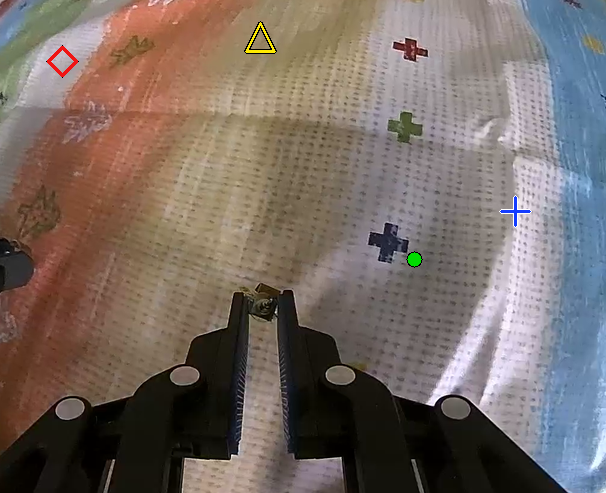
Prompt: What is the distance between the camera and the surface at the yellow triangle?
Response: 20.2 centimeters

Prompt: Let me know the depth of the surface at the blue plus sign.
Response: 14.4 centimeters

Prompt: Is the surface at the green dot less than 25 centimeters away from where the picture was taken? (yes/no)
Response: yes

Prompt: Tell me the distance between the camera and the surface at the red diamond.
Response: 22.8 centimeters

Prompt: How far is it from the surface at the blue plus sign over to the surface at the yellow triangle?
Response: 17.5 centimeters

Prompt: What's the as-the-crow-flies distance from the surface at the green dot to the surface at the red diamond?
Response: 29.7 centimeters

